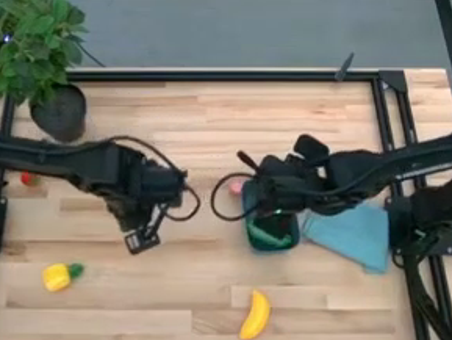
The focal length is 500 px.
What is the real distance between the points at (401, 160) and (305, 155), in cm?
20.4
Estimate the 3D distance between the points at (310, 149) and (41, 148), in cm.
45.8
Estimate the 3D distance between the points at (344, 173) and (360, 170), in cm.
2.2
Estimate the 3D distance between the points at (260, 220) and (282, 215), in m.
0.04
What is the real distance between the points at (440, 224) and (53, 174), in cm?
68.4
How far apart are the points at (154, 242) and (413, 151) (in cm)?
42.8
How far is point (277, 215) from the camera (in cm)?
86.8
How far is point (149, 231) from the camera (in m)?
0.85
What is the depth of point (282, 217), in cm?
87.0
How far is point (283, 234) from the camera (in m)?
0.87
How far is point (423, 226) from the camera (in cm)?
91.2
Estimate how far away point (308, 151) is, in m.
0.88
